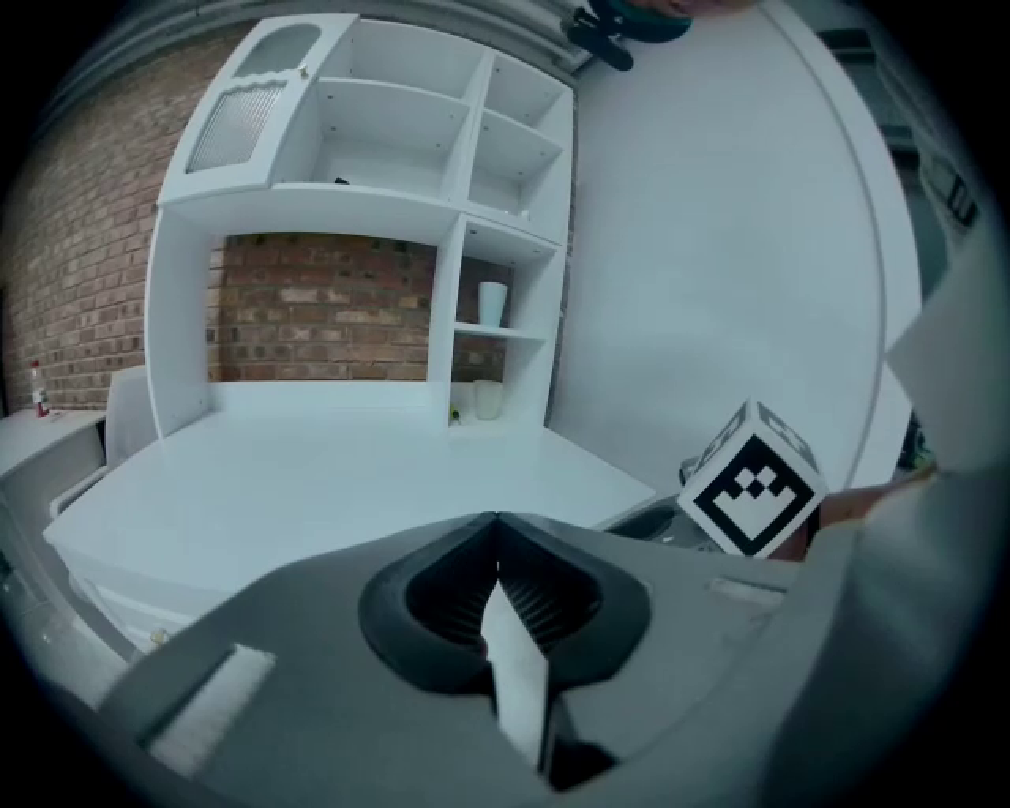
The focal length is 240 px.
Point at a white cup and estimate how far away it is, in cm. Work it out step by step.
Location: (490, 292)
Edges: (493, 283), (493, 325)
Span in the image = 325 − 283 = 42 px
Physical span ≈ 11.6 cm
Distance = focal length × physical span ÷ span in the image = 240 × 11.6 ÷ 42 = 66.3 cm
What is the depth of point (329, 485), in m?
0.303
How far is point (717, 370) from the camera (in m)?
0.551
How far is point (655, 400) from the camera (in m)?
0.725
